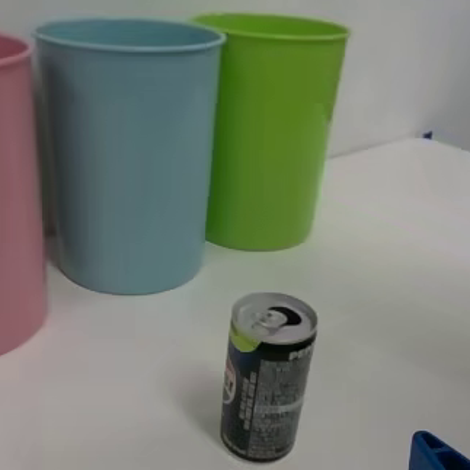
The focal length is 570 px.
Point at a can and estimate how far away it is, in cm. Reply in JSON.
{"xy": [268, 373], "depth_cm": 33.8}
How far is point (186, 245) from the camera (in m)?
0.547
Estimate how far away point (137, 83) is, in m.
0.437
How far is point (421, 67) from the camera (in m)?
0.935
